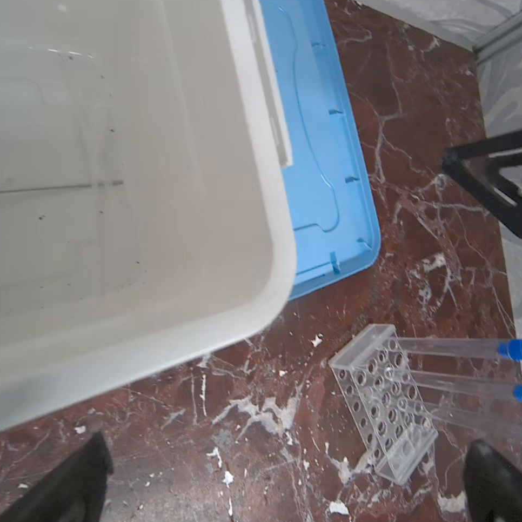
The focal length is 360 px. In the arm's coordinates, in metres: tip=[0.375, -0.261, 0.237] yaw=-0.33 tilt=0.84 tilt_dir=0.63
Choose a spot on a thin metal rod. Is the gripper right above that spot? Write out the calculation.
Thin metal rod: pixel (111, 182)
Going straight down, the gripper lands at: (121, 377)
Offset right in the image ≈ -0.019 m
Offset up in the image ≈ 0.141 m
Image right, in the arm's axes = (cos(yaw), sin(yaw)) = (cos(-0.33), sin(-0.33)) = (0.946, -0.324)
Image up, in the arm's axes = (-sin(yaw), cos(yaw)) = (0.324, 0.946)
Move = offset right × image right + offset up × image up = -0.019 × (0.946, -0.324) + 0.141 × (0.324, 0.946) = (0.028, 0.140) m
Goal = tip + move = (0.375, -0.261) + (0.028, 0.140) = (0.403, -0.121) m
Length of the move = √(0.028² + 0.140²) = 0.143 m
Lined up (within 0.02 m)? 0.143 ≥ 0.02, so no
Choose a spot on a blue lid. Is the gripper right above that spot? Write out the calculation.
Blue lid: pixel (327, 180)
Going straight down, the gripper lands at: (121, 377)
Offset right in the image ≈ 0.199 m
Offset up in the image ≈ 0.185 m
Image right, in the arm's axes = (cos(yaw), sin(yaw)) = (cos(-0.33), sin(-0.33)) = (0.946, -0.324)
Image up, in the arm's axes = (-sin(yaw), cos(yaw)) = (0.324, 0.946)
Move = offset right × image right + offset up × image up = 0.199 × (0.946, -0.324) + 0.185 × (0.324, 0.946) = (0.248, 0.111) m
Goal = tip + move = (0.375, -0.261) + (0.248, 0.111) = (0.623, -0.150) m
Length of the move = √(0.248² + 0.111²) = 0.272 m
Lined up (within 0.02 m)? 0.272 ≥ 0.02, so no
